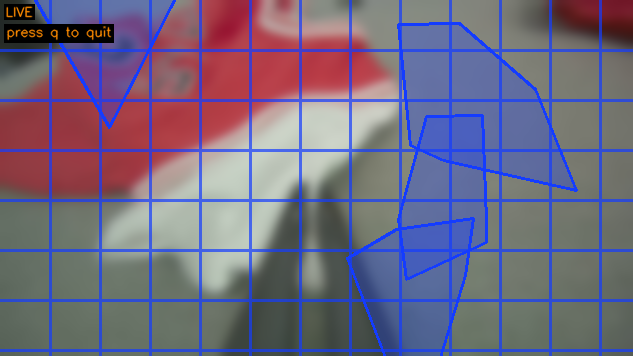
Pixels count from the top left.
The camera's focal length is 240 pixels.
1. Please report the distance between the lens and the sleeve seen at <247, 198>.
Around 4.2 inches.
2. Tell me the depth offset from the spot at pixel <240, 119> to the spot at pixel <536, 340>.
Around -2.5 inches.
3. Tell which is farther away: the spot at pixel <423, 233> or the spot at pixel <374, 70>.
The spot at pixel <374, 70>.
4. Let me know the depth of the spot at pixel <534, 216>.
Around 3.8 inches.
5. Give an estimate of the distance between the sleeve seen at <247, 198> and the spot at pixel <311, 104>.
Around 2.5 inches.
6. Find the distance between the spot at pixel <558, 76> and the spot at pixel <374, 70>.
Around 4.7 inches.
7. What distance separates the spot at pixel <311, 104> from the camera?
Around 5.3 inches.
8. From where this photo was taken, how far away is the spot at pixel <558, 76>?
Around 5.9 inches.
